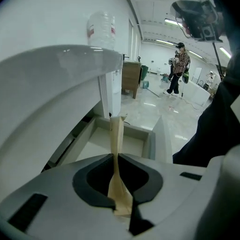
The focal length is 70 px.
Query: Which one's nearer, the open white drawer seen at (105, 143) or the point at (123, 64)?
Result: the open white drawer seen at (105, 143)
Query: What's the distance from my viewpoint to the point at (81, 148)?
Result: 216 mm
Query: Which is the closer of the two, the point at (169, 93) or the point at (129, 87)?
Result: the point at (129, 87)
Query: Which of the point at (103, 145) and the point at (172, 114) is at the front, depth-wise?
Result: the point at (103, 145)
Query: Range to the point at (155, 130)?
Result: 225 mm
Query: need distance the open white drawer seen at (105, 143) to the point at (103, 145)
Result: 10 mm
